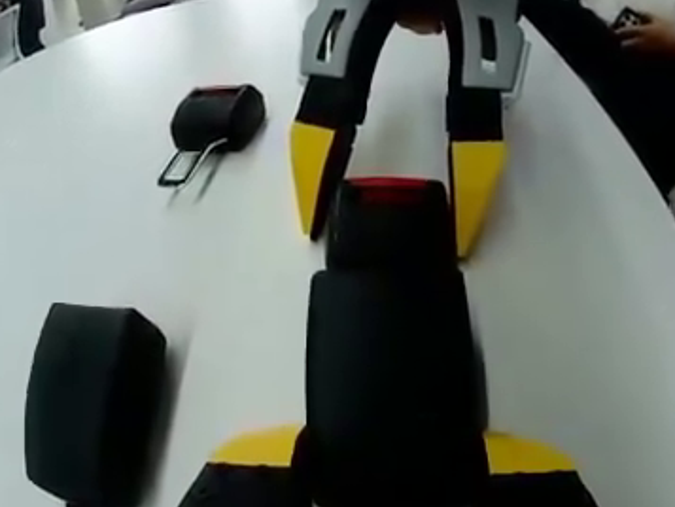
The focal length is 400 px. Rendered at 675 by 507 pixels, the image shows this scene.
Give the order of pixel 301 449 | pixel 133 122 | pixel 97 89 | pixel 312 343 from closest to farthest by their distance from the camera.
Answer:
pixel 301 449 → pixel 312 343 → pixel 133 122 → pixel 97 89

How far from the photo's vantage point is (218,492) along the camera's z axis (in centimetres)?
7.3

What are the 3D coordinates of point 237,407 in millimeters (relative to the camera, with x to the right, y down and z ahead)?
(-38, 56, 136)

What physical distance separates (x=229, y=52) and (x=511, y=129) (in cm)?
27.1

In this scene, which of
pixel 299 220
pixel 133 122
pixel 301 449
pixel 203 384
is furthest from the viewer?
pixel 133 122

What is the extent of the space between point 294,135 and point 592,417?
0.168m

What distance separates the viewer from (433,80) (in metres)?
0.273

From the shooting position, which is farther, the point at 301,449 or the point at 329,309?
the point at 329,309

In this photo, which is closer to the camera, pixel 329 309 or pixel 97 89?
pixel 329 309

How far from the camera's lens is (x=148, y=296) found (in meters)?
0.171

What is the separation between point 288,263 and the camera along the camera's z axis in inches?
6.89

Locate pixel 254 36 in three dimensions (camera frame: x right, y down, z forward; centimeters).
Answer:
(-9.1, -22.1, 36.4)

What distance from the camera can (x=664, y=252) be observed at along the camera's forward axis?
0.515 ft

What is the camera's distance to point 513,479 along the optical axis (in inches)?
3.01

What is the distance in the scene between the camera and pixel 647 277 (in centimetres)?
15.0

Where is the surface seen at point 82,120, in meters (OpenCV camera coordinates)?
(-0.238, -0.118, 0.298)

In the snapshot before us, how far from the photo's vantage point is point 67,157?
260 millimetres

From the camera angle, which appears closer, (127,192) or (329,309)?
(329,309)

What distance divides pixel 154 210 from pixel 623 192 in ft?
0.877

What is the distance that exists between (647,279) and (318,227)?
0.528 ft

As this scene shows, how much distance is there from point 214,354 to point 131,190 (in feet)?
0.428

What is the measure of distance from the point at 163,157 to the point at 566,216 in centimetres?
24.1

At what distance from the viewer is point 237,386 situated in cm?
14.1
